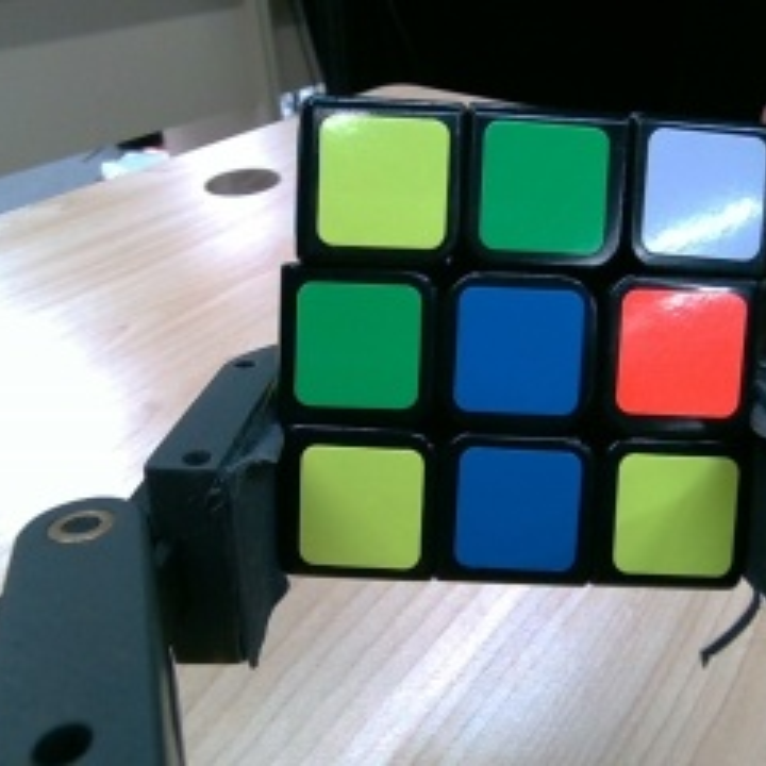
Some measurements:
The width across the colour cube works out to 5.7 centimetres.
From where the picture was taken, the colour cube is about 8.3 centimetres away.
